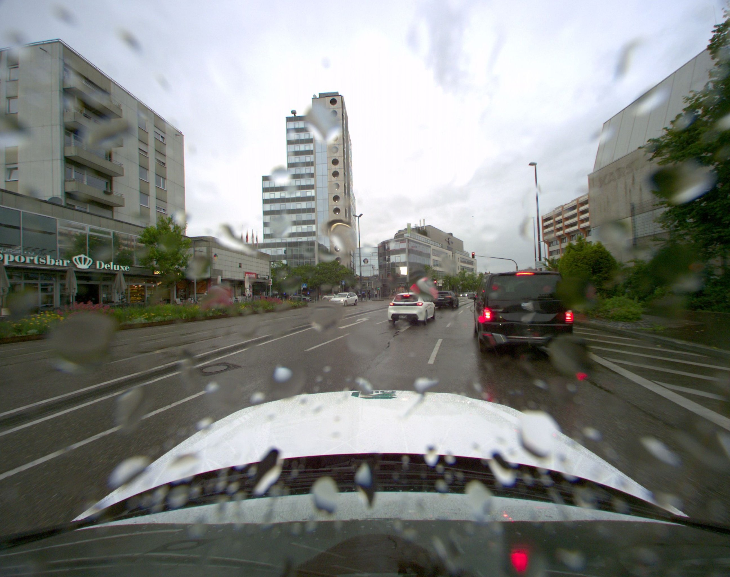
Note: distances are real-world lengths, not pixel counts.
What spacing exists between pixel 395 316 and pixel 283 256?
7245cm

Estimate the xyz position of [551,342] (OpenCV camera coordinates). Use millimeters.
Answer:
(3818, 1154, 5748)

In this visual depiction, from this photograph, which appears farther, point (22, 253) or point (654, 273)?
point (22, 253)

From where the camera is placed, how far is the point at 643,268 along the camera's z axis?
16.3 meters

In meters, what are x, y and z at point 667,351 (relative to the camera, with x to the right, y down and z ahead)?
(7.03, 1.50, 6.46)

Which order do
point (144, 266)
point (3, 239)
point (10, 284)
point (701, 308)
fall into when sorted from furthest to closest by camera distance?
point (144, 266) → point (3, 239) → point (10, 284) → point (701, 308)

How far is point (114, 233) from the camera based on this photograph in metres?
25.6

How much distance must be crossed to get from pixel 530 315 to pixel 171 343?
10280 mm

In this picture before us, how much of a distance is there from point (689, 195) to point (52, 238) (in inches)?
1435

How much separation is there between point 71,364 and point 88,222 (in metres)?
22.2

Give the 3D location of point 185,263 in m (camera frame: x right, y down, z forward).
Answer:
(-16.91, -2.13, 24.96)

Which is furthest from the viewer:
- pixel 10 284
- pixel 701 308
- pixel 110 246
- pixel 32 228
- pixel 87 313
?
pixel 110 246

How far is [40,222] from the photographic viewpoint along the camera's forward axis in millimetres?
18421

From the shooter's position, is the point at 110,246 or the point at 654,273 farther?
the point at 110,246

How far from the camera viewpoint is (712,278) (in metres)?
12.7

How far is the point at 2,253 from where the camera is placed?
620 inches

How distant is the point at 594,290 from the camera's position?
11.8 meters

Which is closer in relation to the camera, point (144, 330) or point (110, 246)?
point (144, 330)

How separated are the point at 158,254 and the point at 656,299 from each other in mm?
34351

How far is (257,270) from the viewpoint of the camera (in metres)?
41.0

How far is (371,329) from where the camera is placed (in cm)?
1090

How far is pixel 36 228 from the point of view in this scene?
18128mm

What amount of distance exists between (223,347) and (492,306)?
23.6ft
